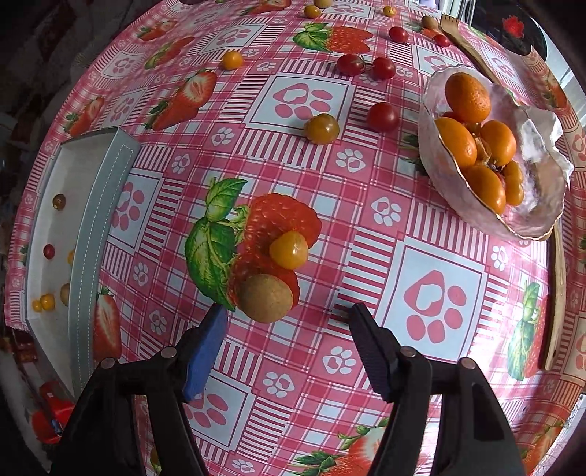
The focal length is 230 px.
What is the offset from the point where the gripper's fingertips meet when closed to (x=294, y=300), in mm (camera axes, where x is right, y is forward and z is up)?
(3, 1, 7)

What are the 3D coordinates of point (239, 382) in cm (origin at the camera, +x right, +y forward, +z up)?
(-3.1, 12.8, -8.8)

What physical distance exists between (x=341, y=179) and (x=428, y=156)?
0.058m

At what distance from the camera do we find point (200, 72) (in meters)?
0.177

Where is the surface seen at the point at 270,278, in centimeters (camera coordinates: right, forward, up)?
(-0.9, 11.6, -1.5)

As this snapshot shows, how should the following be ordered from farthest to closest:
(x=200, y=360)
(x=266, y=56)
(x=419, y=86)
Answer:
(x=266, y=56), (x=419, y=86), (x=200, y=360)

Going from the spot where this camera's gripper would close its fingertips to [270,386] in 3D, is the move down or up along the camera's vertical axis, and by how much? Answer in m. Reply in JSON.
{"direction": "down", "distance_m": 0.050}

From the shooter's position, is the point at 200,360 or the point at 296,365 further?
the point at 296,365

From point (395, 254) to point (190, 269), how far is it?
5.23 inches

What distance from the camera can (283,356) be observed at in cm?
12.6

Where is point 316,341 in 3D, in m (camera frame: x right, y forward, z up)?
(0.017, 0.124, -0.054)

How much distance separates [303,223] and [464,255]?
0.362 feet

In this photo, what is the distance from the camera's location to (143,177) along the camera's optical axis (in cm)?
16.6

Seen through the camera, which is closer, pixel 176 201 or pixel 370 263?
pixel 370 263

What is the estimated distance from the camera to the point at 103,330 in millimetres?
154

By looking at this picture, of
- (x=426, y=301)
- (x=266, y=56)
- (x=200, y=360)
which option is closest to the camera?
(x=200, y=360)

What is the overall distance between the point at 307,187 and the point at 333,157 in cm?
2.8

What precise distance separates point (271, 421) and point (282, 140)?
196 millimetres

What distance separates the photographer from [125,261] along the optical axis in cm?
15.7

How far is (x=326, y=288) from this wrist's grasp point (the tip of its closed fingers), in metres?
0.025

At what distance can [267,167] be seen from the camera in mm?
145

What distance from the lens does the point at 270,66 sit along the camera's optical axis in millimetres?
163

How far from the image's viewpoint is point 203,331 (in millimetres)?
89

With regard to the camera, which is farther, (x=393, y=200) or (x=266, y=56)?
(x=266, y=56)

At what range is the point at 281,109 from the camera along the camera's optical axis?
15.2 centimetres

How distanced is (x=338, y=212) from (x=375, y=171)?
39mm

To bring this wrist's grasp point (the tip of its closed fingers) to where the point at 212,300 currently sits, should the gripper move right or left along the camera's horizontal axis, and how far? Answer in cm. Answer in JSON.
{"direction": "left", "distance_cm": 5.0}
